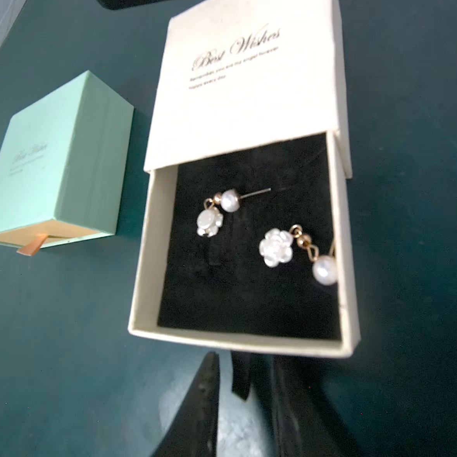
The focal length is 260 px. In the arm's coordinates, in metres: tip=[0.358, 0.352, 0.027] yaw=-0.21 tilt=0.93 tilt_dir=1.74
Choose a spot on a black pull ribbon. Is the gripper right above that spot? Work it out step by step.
Black pull ribbon: at (240, 378)
Going straight down, the gripper lands at: (250, 366)
Offset right in the picture ≈ -0.003 m
Offset up in the picture ≈ -0.005 m
Picture right, in the arm's axes = (cos(yaw), sin(yaw)) = (cos(-0.21), sin(-0.21)) = (0.978, -0.208)
Picture up, in the arm's axes = (-sin(yaw), cos(yaw)) = (0.208, 0.978)
Move = offset right × picture right + offset up × picture up = -0.003 × (0.978, -0.208) + (-0.005) × (0.208, 0.978) = (-0.004, -0.004) m
Target = tip + move = (0.358, 0.352) + (-0.004, -0.004) = (0.354, 0.348) m
Length of the move = √((-0.004)² + (-0.004)²) = 0.006 m
Lined up (within 0.02 m)? 0.006 < 0.02, so yes
